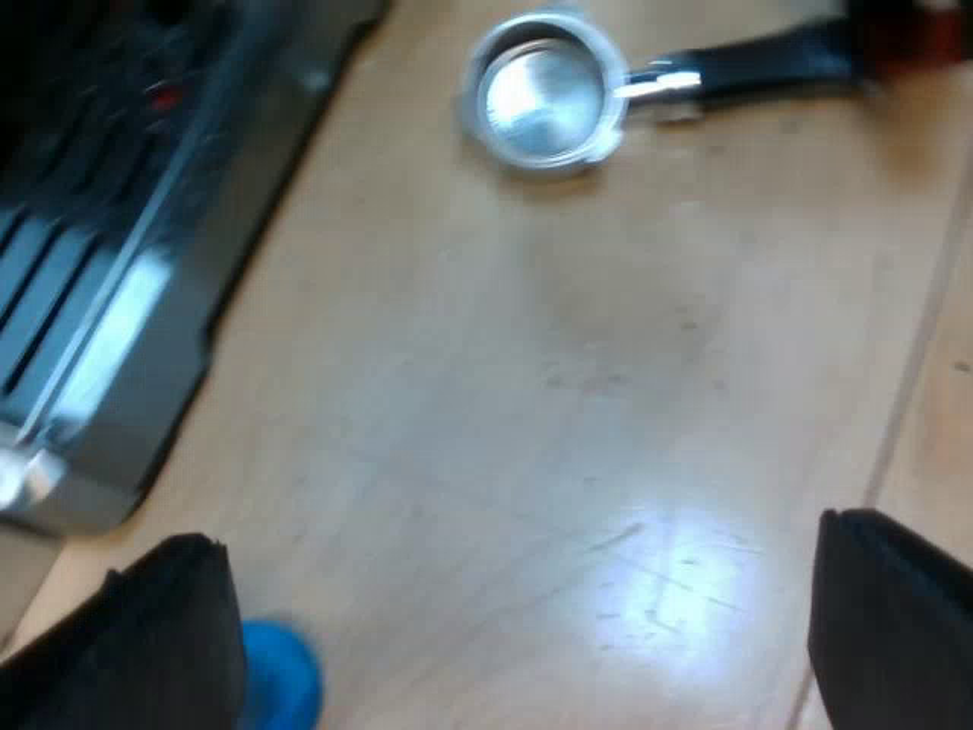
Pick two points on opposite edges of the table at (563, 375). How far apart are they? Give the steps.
Real size ≈ 24.9 cm
Edge pixels: (245, 285), (871, 463)
Size in pixels = √((871 - 245)² + (463 - 285)²) = 651 px
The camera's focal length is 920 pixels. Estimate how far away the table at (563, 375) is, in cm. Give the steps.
Depth = focal length · real size / size in pixels = 920 · 24.9 / 651 = 35.2 cm
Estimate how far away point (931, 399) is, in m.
0.34
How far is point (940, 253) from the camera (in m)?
0.35
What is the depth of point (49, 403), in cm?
30.6
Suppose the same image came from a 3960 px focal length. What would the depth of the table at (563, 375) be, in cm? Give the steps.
Depth = focal length · real size / size in pixels = 3960 · 24.9 / 651 = 151.5 cm
